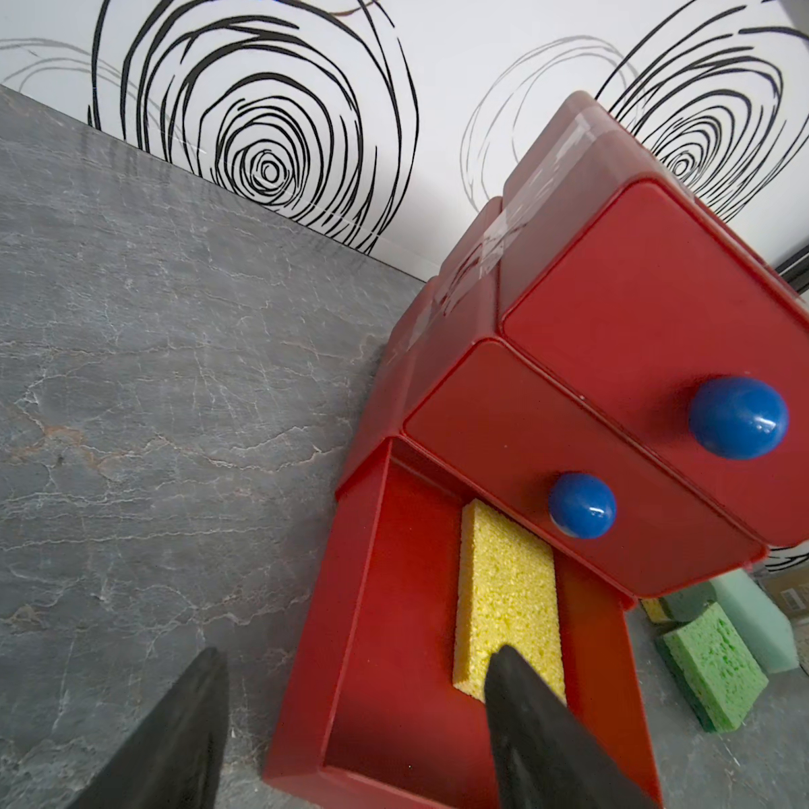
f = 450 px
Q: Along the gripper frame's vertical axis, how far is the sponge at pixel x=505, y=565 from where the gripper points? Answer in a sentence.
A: For the arm to point straight at the sponge at pixel x=505, y=565, its up/down shift in the gripper's frame is 14.5 cm down.
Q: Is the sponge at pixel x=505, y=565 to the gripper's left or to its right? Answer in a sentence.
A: The lateral correction needed for the sponge at pixel x=505, y=565 is to the right.
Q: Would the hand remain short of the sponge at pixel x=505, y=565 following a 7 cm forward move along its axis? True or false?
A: True
